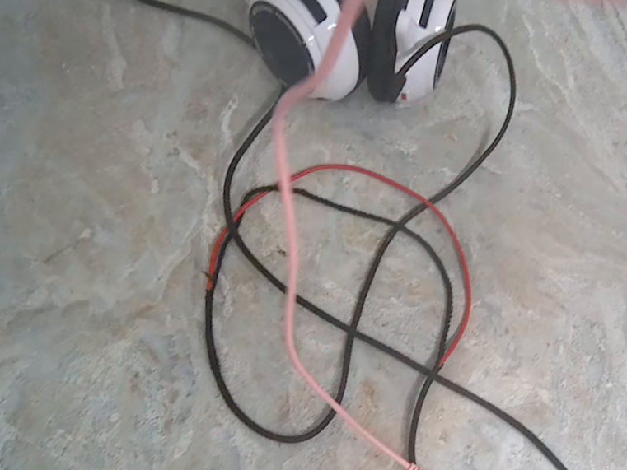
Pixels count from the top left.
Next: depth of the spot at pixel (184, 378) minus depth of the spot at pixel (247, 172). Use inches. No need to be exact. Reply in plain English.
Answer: Around -3 in, I think.
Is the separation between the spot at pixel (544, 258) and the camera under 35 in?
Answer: yes
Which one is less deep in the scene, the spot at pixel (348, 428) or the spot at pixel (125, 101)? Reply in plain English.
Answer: The spot at pixel (348, 428) is closer to the camera.
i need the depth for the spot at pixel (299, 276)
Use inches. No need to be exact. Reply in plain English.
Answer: The spot at pixel (299, 276) sits about 17 in away.
